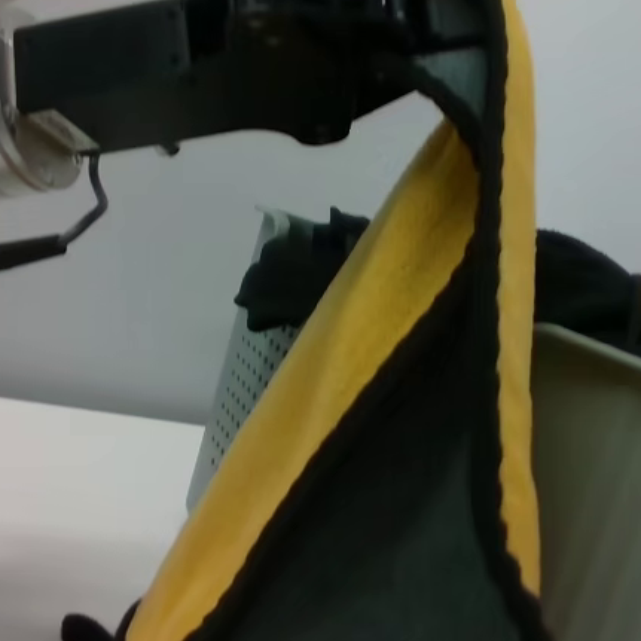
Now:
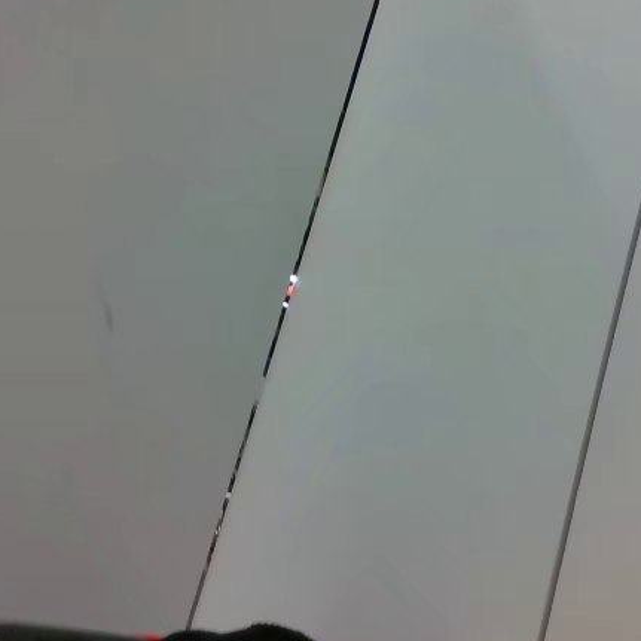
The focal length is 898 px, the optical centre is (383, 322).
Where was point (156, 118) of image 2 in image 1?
out of view
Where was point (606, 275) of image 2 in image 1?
out of view
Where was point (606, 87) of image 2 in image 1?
out of view
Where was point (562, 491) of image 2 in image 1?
out of view
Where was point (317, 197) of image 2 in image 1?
out of view
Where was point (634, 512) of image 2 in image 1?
out of view
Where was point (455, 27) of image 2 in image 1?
out of view
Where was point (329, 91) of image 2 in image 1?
out of view
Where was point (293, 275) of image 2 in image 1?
out of view
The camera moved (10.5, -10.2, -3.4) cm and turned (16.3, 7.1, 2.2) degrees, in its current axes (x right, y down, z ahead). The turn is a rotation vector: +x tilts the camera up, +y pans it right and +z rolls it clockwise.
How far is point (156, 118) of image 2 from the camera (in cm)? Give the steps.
Match in image 1: out of view, so can't triangulate
Depth ≈ 80.2 cm
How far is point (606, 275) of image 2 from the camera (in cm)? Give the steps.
Match in image 1: out of view, so can't triangulate
Depth ≈ 59.3 cm
